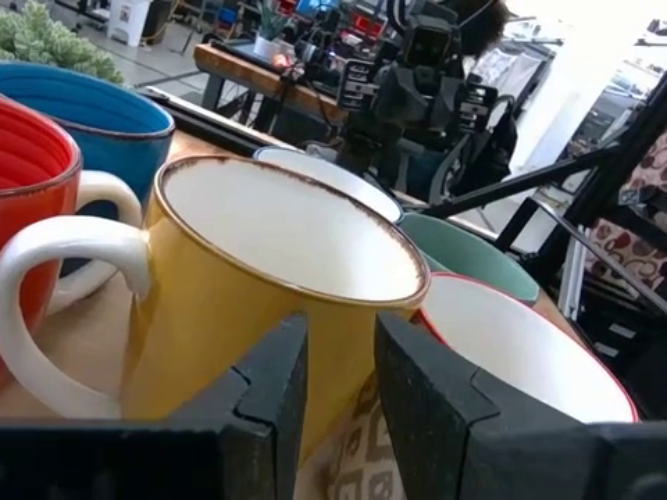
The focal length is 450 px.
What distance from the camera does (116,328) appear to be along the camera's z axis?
9.00 inches

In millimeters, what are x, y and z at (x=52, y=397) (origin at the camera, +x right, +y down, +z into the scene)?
(-90, 47, 137)

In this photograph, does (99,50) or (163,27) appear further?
(163,27)

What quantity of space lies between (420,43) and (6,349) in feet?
1.715

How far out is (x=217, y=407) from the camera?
0.199 ft

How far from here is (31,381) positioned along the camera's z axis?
131 mm

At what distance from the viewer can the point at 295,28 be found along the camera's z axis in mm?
2116

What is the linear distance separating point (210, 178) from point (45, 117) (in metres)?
0.069

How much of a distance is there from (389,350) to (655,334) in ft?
2.928

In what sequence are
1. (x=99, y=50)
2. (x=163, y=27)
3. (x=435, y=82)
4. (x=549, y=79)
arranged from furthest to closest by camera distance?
1. (x=163, y=27)
2. (x=549, y=79)
3. (x=435, y=82)
4. (x=99, y=50)

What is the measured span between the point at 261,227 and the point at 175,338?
0.191 feet

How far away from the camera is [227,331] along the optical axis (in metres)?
0.121

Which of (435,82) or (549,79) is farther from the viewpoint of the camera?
(549,79)

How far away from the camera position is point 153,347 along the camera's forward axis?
0.131 metres

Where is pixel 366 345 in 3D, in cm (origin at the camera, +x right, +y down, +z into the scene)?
(0.9, 2.8, 13.2)

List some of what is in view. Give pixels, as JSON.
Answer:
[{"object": "yellow mug", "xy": [277, 278]}]

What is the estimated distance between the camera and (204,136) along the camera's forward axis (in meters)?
0.705

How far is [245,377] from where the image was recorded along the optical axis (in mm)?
70
